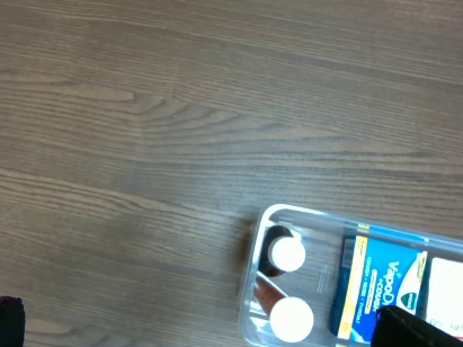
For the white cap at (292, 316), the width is 3.4 centimetres.
